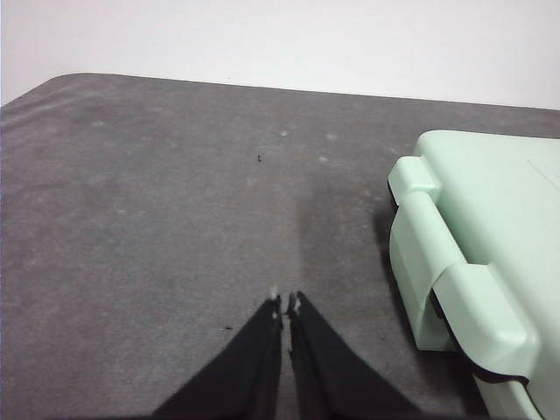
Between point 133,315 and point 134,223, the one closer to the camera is point 133,315.
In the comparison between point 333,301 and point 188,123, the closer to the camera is point 333,301.
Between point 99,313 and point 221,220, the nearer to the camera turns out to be point 99,313.
